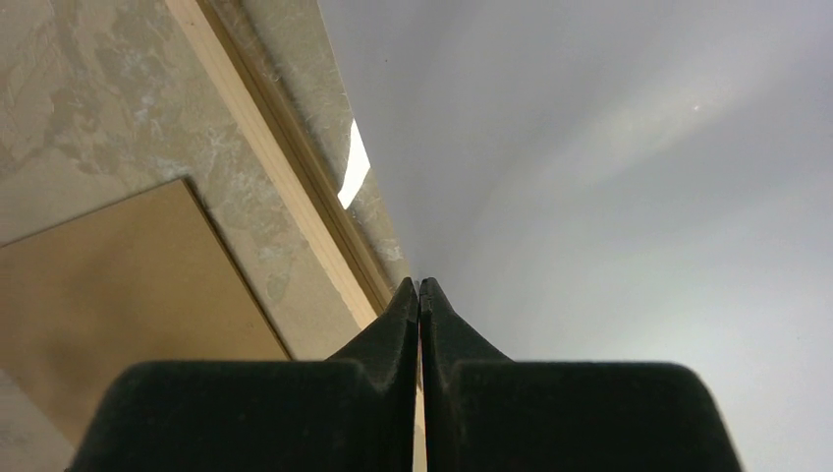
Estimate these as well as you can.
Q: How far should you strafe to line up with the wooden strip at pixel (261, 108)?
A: 72 mm to the left
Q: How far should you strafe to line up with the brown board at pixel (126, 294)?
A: 206 mm to the left
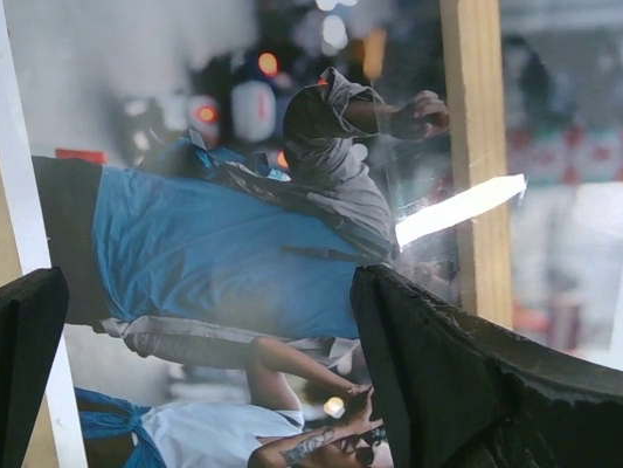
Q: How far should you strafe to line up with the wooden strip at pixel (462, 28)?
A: 98 mm to the right
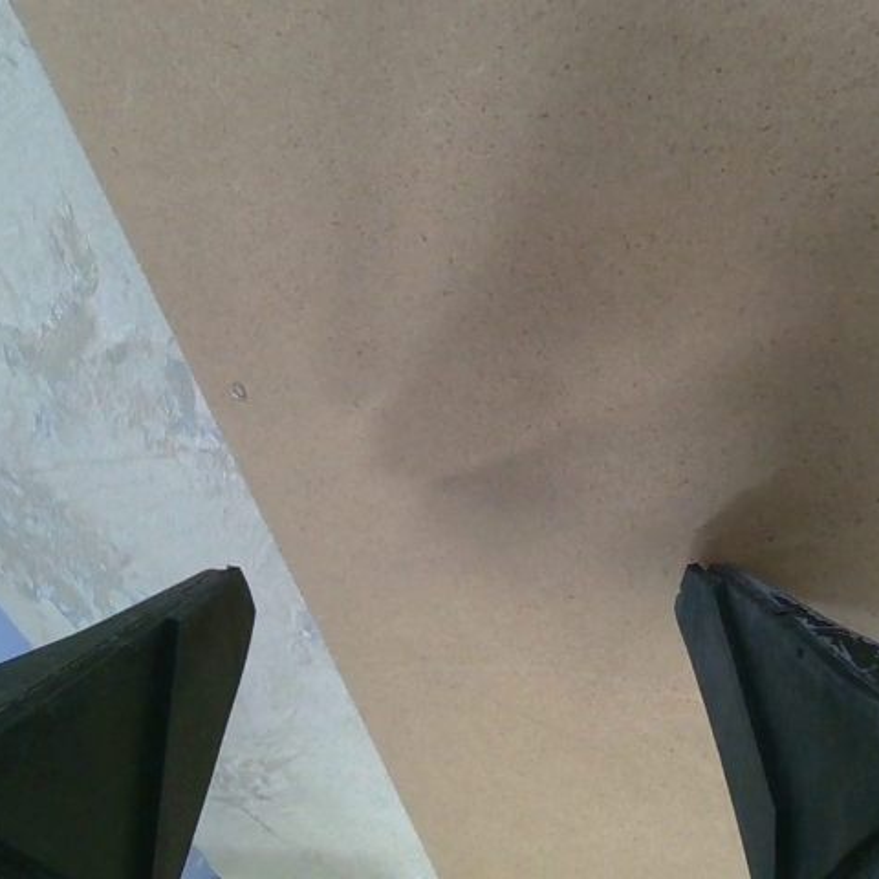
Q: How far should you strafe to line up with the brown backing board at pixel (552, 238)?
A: 14 mm to the right
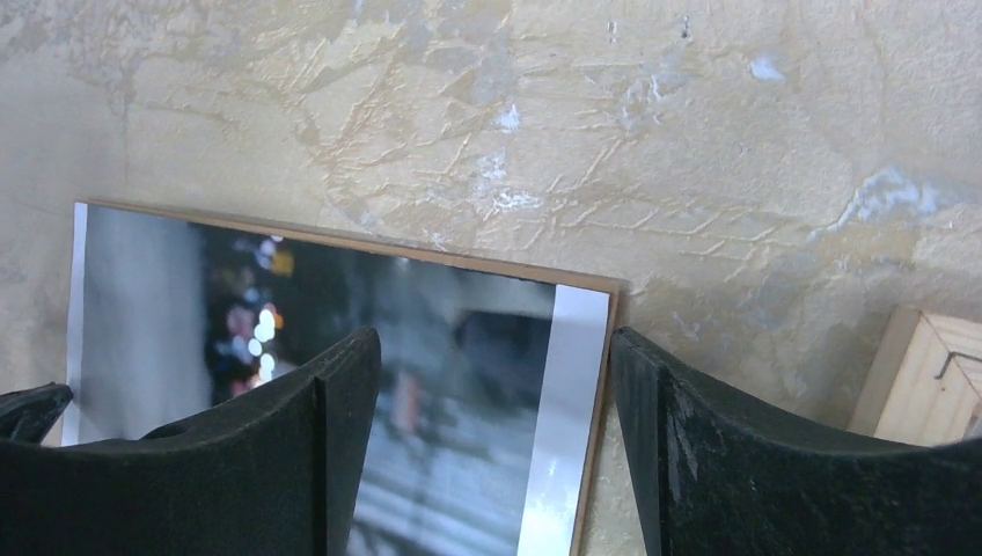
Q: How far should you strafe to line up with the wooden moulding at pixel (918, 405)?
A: 91 mm to the right
